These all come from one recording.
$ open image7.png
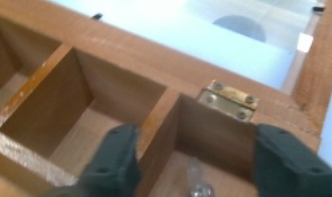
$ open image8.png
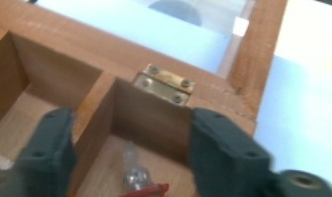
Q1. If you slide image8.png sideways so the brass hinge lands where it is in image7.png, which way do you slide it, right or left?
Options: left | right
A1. right

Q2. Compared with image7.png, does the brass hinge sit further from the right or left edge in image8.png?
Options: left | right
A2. right

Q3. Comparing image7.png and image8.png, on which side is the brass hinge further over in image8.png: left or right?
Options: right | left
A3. left

